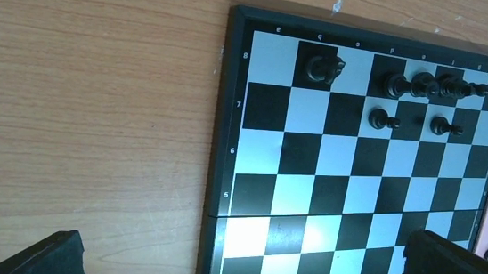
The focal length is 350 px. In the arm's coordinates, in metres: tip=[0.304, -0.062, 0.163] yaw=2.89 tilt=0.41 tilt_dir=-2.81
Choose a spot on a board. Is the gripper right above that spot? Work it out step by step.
Board: at (319, 196)
Spot straight below the gripper: (166, 134)
Error right in the picture ≈ 0.110 m
Error up in the picture ≈ -0.054 m
Picture right, in the arm's axes = (cos(yaw), sin(yaw)) = (cos(2.89), sin(2.89)) = (-0.969, 0.249)
Picture up, in the arm's axes = (-sin(yaw), cos(yaw)) = (-0.249, -0.969)
Move = error right × picture right + error up × picture up = 0.110 × (-0.969, 0.249) + (-0.054) × (-0.249, -0.969) = (-0.093, 0.080) m
Goal = tip + move = (0.304, -0.062) + (-0.093, 0.080) = (0.211, 0.018) m
Length of the move = √((-0.093)² + 0.080²) = 0.123 m
Lined up (within 0.02 m)? 0.123 ≥ 0.02, so no
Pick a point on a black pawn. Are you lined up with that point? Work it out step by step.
Black pawn: at (380, 120)
Spot straight below the gripper: (166, 134)
Error right in the picture ≈ 0.156 m
Error up in the picture ≈ 0.003 m
Picture right, in the arm's axes = (cos(yaw), sin(yaw)) = (cos(2.89), sin(2.89)) = (-0.969, 0.249)
Picture up, in the arm's axes = (-sin(yaw), cos(yaw)) = (-0.249, -0.969)
Move = error right × picture right + error up × picture up = 0.156 × (-0.969, 0.249) + 0.003 × (-0.249, -0.969) = (-0.152, 0.036) m
Goal = tip + move = (0.304, -0.062) + (-0.152, 0.036) = (0.152, -0.026) m
Length of the move = √((-0.152)² + 0.036²) = 0.156 m
Lined up (within 0.02 m)? 0.156 ≥ 0.02, so no
